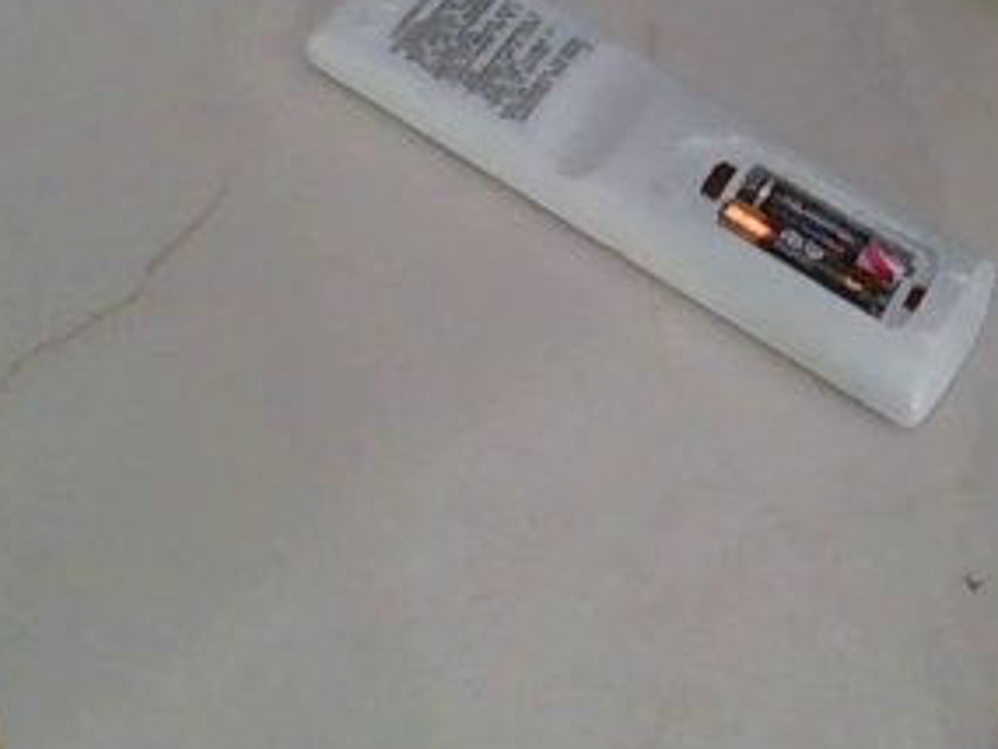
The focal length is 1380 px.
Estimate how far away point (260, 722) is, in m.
0.287
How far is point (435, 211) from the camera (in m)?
0.348
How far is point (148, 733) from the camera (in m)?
0.282
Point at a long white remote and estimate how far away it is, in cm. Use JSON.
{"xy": [852, 288], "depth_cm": 33.4}
